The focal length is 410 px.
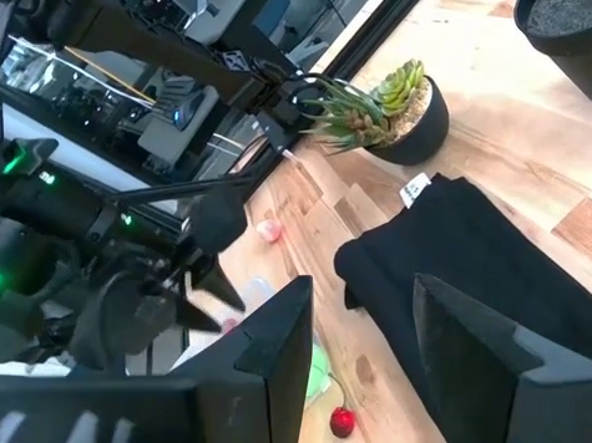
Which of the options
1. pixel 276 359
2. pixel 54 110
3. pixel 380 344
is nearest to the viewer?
pixel 276 359

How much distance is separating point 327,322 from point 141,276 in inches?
8.60

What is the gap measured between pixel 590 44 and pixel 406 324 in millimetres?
246

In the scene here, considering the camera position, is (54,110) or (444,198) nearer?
(444,198)

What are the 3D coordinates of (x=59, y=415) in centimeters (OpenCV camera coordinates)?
(-2.1, 1.7, 3.8)

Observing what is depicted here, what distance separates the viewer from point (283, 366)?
0.229 ft

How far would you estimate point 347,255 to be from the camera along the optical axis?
417 mm

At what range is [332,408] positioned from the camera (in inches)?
14.55

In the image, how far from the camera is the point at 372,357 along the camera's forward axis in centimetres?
36.6

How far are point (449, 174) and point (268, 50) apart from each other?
92.3 cm

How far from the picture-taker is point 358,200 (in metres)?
0.501

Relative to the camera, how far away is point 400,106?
412mm

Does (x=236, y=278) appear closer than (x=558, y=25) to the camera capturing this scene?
No

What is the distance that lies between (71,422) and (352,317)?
0.388 meters

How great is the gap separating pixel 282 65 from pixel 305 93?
58.7cm

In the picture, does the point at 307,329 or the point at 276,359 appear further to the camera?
the point at 307,329

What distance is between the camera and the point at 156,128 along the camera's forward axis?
1.406 meters

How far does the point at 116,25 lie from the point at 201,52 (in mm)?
124

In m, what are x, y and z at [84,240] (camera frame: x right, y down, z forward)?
(-0.129, 0.012, 0.259)

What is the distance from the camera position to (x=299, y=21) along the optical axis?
10.808 ft

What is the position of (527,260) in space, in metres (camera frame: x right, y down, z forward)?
(0.176, 0.030, 0.291)

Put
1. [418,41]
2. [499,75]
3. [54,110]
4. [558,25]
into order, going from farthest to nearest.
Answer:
[54,110] → [418,41] → [499,75] → [558,25]

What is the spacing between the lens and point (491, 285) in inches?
11.78
